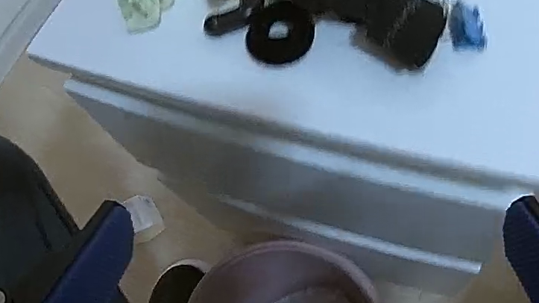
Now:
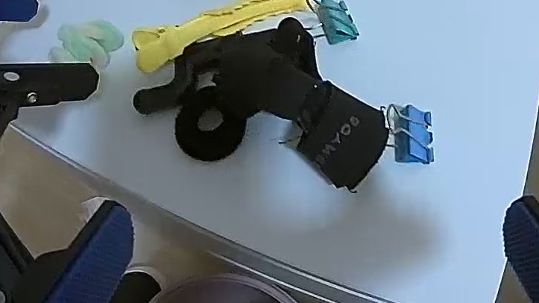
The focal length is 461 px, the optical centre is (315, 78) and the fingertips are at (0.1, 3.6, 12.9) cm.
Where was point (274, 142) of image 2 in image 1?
[341, 45]
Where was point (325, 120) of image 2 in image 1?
[389, 7]
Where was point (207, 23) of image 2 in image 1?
out of view
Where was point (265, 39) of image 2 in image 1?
out of view
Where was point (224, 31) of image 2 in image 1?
out of view
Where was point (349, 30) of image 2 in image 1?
out of view
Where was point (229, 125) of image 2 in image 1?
[299, 30]
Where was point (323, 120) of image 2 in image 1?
[387, 7]
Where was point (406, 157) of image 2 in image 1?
[462, 42]
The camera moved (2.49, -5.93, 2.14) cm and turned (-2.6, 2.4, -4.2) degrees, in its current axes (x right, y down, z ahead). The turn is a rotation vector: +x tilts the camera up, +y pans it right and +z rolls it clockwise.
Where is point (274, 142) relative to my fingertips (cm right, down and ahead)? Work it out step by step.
Match in image 1: (341, 45)
Lens distortion: small
Without the rotation = (341, 45) rotated by (2.6, -2.4, 4.2) degrees = (325, 25)
Disparity in y = 25 - 142 = -117 px
Pixels from centre = 25 - 78 = -53 px
Depth = (focal length · move down - pixels from centre · move ahead) / disparity = (461 · (-5.93) - (-53) · 2.14) / (-117) = (-2733.73 - (-113.42)) / (-117) = -2620.31 / (-117) = 22.4 cm
Right of the camera = (x - centre x) · depth / focal length = (274 - 315) · 22.4 / 461 = -2.0 cm
Down from the camera = (y - centre y) · depth / focal length = (142 - 78) · 22.4 / 461 = 3.1 cm
From the fingertips = (right, down, depth) - fingertips = (-2.0, 3.1, 22.4) - (0.1, 3.6, 12.9) = (-2.1, -0.5, 9.5) cm
Between the fingers? no
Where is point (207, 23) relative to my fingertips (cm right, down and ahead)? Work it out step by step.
Match in image 1: out of view, so can't triangulate
Estimated depth ≈ 24.2 cm
Right of the camera ≈ -5.8 cm
Down from the camera ≈ -3.0 cm
From the fingertips = (right, down, depth) - fingertips = (-5.8, -3.0, 24.2) - (0.1, 3.6, 12.9) = (-5.9, -6.6, 11.3) cm
Between the fingers? no
